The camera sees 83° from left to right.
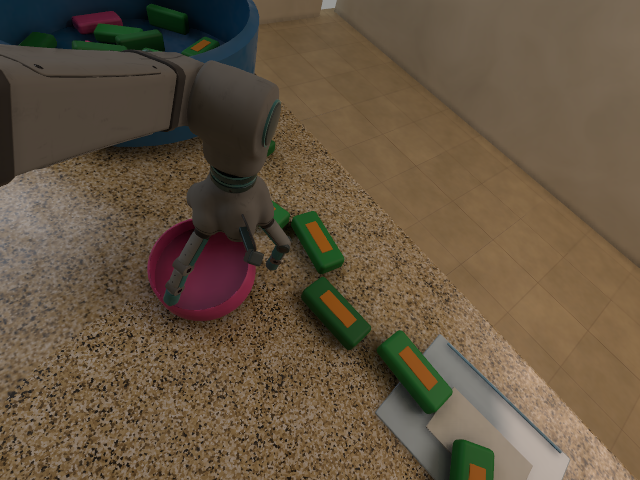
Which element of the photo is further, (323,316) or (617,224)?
(617,224)

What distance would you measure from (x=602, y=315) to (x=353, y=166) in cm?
147.2

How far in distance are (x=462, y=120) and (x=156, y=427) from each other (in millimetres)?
2608

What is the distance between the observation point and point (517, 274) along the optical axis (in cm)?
182.3

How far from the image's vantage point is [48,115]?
7.81 inches

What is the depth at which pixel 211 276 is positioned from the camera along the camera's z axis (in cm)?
61.4

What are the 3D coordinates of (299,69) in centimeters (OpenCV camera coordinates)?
(-13.8, -114.6, 241.5)

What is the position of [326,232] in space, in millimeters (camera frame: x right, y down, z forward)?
(13, -15, 709)

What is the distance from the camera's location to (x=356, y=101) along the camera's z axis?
2.356m

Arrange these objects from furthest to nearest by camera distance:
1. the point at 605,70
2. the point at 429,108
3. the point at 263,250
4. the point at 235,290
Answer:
the point at 429,108 → the point at 605,70 → the point at 263,250 → the point at 235,290

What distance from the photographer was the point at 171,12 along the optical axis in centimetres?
96.2

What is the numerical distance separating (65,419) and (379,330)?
48.5cm

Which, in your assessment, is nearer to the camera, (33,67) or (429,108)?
(33,67)

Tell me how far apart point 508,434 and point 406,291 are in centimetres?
28.6

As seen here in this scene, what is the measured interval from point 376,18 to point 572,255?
215.0cm

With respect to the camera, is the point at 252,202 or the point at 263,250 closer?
the point at 252,202

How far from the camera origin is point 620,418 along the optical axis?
1500 mm

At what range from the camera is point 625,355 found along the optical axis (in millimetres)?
1690

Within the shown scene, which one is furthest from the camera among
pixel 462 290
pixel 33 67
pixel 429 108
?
pixel 429 108

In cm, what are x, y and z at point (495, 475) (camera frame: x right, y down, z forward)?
(26.8, 36.0, 54.9)

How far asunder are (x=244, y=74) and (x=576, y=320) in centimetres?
198.8

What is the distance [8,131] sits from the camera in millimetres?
176

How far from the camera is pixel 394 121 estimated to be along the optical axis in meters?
2.327
